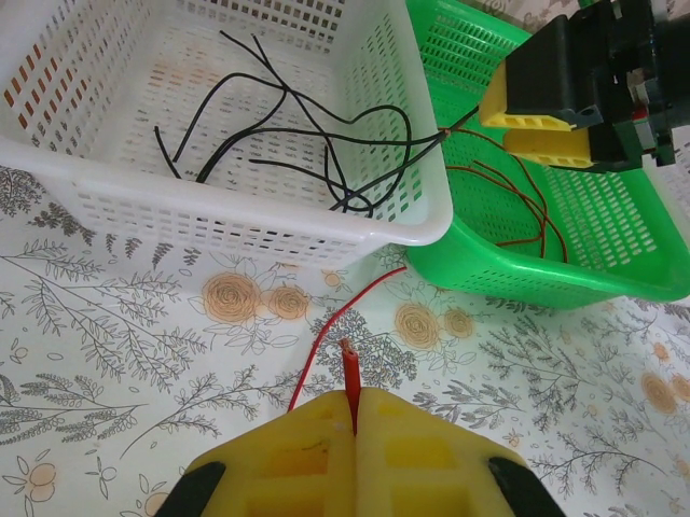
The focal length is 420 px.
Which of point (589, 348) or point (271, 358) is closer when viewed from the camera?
point (271, 358)

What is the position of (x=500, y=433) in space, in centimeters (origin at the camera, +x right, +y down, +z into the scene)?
(11.5, 13.1, 31.4)

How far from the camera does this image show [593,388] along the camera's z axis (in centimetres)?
37.3

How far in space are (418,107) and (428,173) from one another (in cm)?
7.2

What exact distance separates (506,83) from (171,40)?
1.099ft

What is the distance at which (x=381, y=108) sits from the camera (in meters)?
0.355

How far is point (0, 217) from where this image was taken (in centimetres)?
26.7

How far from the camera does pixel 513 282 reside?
0.336m

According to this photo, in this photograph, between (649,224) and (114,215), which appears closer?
(114,215)

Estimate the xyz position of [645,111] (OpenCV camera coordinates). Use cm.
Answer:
(15.2, -7.6, 21.3)

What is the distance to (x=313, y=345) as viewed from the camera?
11.74 inches

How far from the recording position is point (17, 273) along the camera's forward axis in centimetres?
25.3

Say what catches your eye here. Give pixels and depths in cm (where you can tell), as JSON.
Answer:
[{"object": "green basket", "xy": [518, 275]}, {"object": "white basket", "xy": [270, 221], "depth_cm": 21.4}]

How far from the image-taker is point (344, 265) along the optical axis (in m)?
0.313

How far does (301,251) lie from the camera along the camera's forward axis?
284 mm

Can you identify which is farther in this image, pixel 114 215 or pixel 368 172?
pixel 368 172

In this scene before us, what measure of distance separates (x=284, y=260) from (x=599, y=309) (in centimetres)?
33.9
